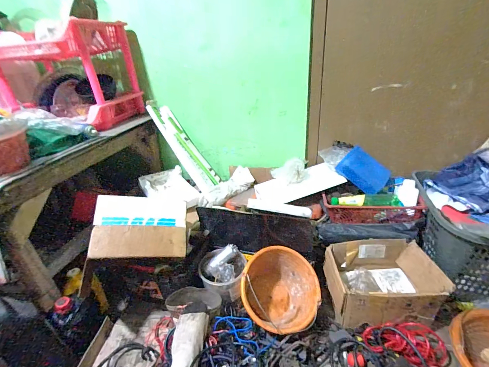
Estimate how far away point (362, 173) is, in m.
0.968
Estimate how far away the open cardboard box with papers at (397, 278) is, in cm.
82.5
